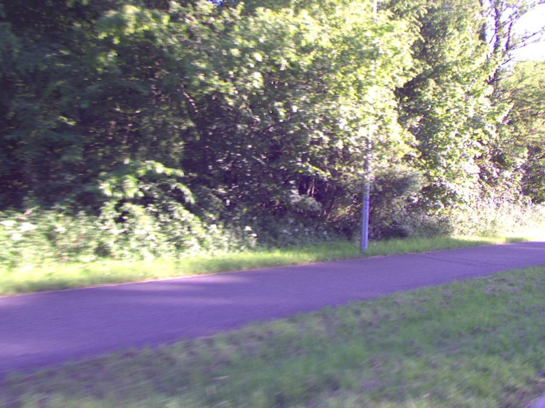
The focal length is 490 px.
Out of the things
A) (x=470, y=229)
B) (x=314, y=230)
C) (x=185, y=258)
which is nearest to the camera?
(x=185, y=258)

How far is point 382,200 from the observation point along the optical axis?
14.5 metres

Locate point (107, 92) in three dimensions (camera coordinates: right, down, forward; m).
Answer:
(-3.53, -2.29, 10.33)

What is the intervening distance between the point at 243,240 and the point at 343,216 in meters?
4.34

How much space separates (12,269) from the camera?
7.80m

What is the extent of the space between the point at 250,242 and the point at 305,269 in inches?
77.3

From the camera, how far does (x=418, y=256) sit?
1279cm

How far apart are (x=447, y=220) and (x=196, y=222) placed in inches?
430

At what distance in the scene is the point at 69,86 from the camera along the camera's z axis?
9.46 metres

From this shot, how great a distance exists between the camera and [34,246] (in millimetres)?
8304

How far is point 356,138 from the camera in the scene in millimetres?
12620

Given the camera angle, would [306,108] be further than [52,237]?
Yes

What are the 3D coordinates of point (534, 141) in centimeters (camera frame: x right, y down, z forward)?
(1460, -337, 2856)

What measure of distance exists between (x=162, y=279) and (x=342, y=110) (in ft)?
17.9

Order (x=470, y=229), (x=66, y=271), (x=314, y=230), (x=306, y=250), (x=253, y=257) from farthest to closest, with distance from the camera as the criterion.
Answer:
(x=470, y=229), (x=314, y=230), (x=306, y=250), (x=253, y=257), (x=66, y=271)

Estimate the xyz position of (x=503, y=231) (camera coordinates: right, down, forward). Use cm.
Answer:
(906, 104, 2000)

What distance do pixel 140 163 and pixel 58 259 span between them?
2.28m

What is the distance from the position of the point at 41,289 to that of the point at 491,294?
23.4ft

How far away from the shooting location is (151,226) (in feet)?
31.3

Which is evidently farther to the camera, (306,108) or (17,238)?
(306,108)

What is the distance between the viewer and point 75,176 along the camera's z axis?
9.99m

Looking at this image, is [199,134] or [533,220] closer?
[199,134]

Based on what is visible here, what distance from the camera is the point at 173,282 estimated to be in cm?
783
